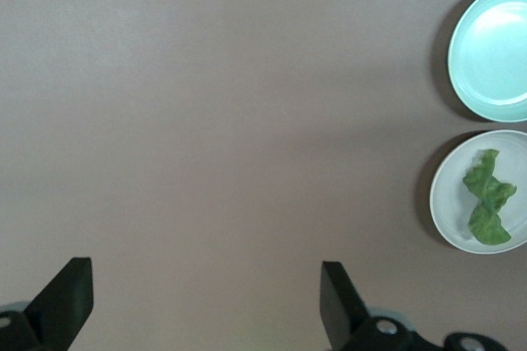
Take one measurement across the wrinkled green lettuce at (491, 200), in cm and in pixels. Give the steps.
Actual size ≈ 14.2 cm
Opposite edges: (485, 151), (497, 244)
Size in pixels = √((497 − 485)² + (244 − 151)²) = 94 px
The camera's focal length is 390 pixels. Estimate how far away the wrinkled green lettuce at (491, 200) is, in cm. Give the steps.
Depth = focal length × actual size ÷ size in pixels = 390 × 14.2 ÷ 94 = 58.9 cm
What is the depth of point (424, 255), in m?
0.628
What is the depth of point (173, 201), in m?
0.604
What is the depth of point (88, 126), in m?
0.578
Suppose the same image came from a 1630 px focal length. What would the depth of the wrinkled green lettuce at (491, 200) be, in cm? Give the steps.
Depth = focal length × actual size ÷ size in pixels = 1630 × 14.2 ÷ 94 = 246.2 cm
